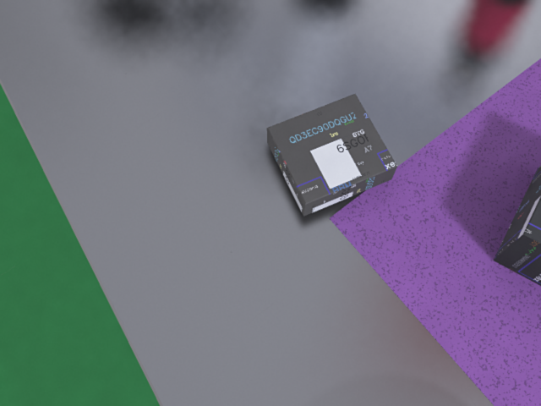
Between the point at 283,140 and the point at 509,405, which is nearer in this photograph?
the point at 509,405

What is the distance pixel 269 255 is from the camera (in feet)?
1.642

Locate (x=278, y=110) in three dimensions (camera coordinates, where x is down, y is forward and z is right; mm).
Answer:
(-82, 552, 7)

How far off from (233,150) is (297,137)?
6.1 cm

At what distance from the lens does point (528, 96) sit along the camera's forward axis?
0.558 metres

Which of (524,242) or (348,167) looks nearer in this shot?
(524,242)

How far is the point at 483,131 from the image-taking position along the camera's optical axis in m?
0.544

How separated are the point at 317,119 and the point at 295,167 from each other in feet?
0.157

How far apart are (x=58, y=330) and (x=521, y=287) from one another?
0.938 metres

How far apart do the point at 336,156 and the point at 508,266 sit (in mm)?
162

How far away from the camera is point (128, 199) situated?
51.9 cm

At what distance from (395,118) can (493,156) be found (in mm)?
90

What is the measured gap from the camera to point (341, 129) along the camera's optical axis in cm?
51.4

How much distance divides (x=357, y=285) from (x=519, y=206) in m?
0.153

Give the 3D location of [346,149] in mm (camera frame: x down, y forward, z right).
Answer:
(-44, 507, 62)

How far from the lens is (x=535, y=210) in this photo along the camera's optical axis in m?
0.446

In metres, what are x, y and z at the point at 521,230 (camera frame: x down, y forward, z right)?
(0.020, 0.450, 0.183)

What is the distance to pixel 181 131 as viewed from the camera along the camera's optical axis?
1.784 ft

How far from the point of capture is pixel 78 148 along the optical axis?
1.763 feet

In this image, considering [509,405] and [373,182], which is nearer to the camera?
[509,405]

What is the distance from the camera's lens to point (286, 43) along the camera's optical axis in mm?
580
